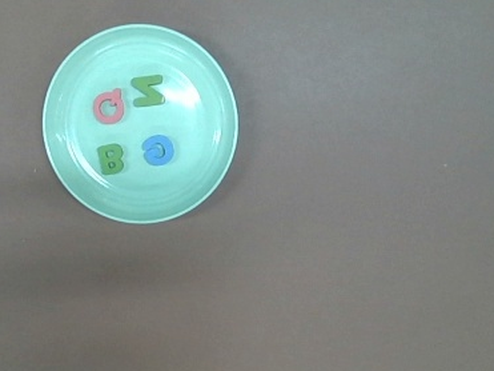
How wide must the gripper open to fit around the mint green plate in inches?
It's about 7.8 in across.
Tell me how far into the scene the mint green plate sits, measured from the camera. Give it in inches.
21.1 in, roughly.
